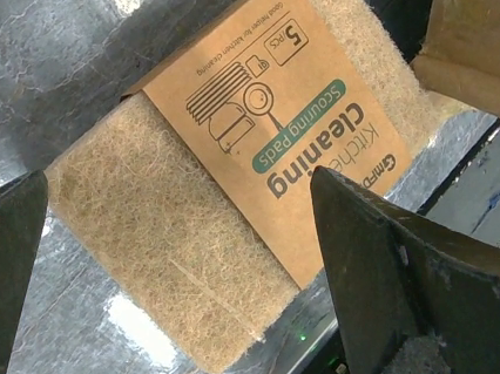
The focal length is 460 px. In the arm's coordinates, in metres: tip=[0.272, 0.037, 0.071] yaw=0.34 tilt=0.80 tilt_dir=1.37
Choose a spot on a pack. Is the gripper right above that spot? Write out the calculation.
Pack: at (177, 310)
Where the gripper would land: (162, 170)
Error right in the image ≈ 0.000 m
Error up in the image ≈ -0.050 m
Image right, in the arm's axes = (cos(yaw), sin(yaw)) = (cos(0.34), sin(0.34)) = (0.943, 0.333)
Image up, in the arm's axes = (-sin(yaw), cos(yaw)) = (-0.333, 0.943)
Move = error right * image right + error up * image up = 0.000 * (0.943, 0.333) + (-0.050) * (-0.333, 0.943) = (0.017, -0.047) m
New position = tip + move = (0.272, 0.037) + (0.017, -0.047) = (0.289, -0.010) m
Length of the move = sqrt(0.017^2 + (-0.047)^2) = 0.050 m
Lined up (within 0.02 m)? 0.050 >= 0.02, so no
